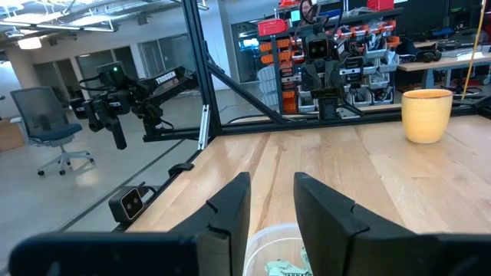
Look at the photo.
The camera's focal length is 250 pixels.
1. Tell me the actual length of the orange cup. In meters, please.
I'd guess 0.117 m.
